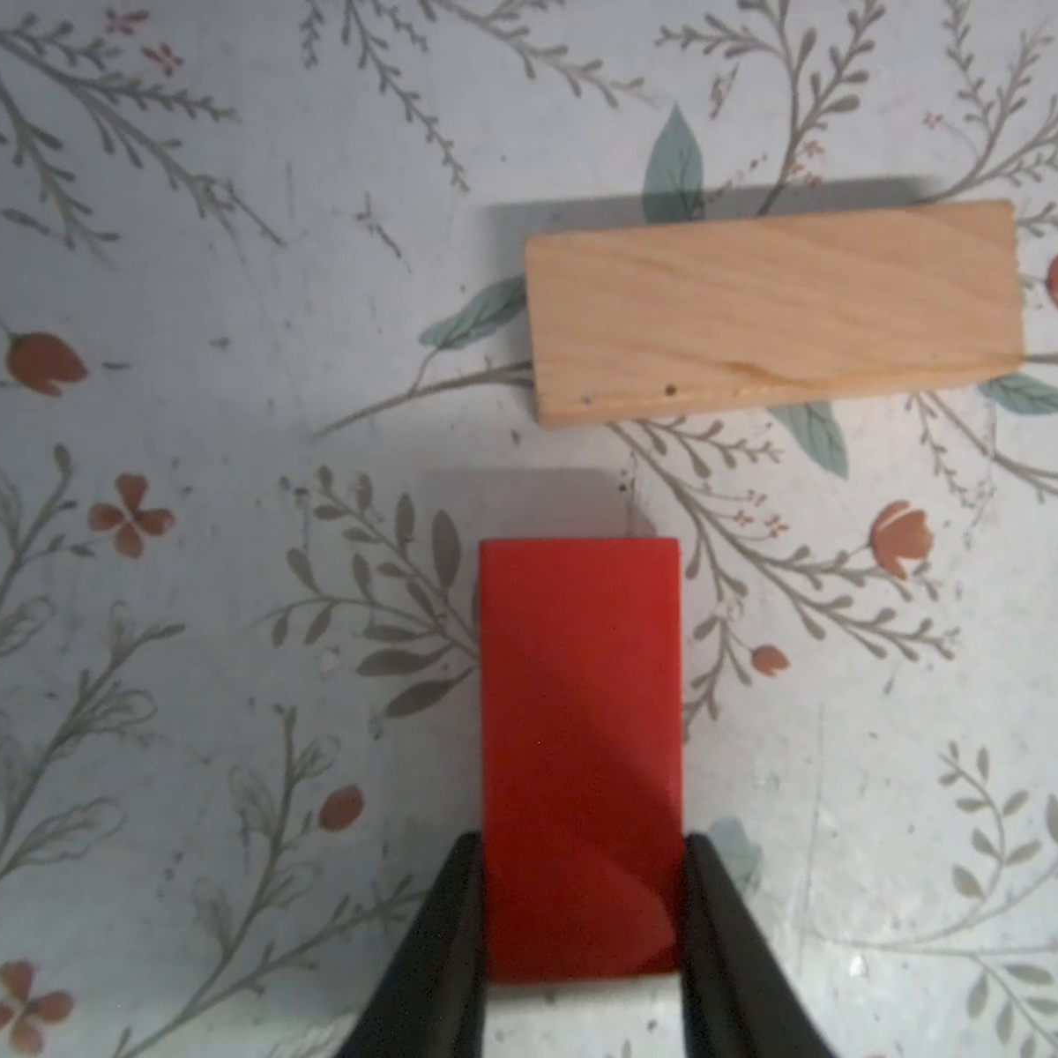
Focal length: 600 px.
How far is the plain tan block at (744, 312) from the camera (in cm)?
9.0
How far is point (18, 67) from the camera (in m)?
0.09
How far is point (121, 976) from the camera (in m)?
0.10
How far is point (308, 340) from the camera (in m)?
0.10
